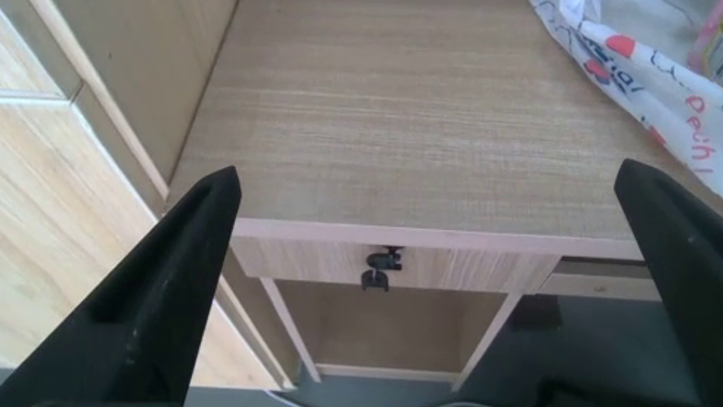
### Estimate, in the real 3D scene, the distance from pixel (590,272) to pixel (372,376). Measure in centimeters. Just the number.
64.8

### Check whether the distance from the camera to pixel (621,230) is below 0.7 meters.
yes

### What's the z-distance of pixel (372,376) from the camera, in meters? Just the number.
0.989

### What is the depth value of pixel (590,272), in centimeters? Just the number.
44.3

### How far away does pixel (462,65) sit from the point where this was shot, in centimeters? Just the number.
44.9

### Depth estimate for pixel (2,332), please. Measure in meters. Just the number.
0.698

